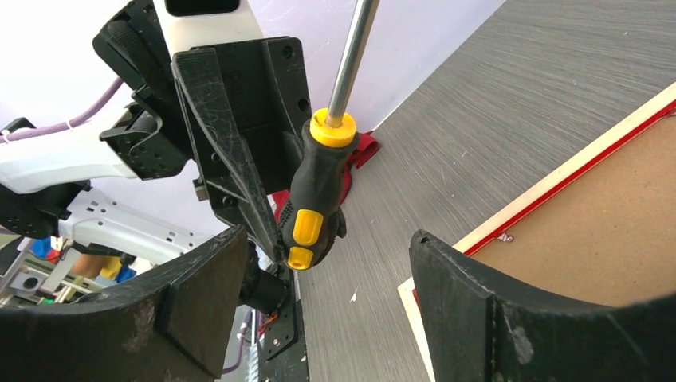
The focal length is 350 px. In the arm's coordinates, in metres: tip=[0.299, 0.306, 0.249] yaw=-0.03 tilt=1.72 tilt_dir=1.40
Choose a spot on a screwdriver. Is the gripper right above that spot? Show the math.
Screwdriver: at (308, 219)
Spot straight below the gripper: below the image
Offset right in the image ≈ -0.003 m
Offset up in the image ≈ 0.008 m
Image right, in the arm's axes = (cos(yaw), sin(yaw)) = (cos(-0.03), sin(-0.03)) = (1.000, -0.030)
Image up, in the arm's axes = (-sin(yaw), cos(yaw)) = (0.030, 1.000)
Move = offset right · image right + offset up · image up = -0.003 · (1.000, -0.030) + 0.008 · (0.030, 1.000) = (-0.003, 0.008) m
Target = tip + move = (0.299, 0.306) + (-0.003, 0.008) = (0.296, 0.314) m
Length of the move = √((-0.003)² + 0.008²) = 0.009 m
Lined up (within 0.02 m)? 0.009 < 0.02, so yes
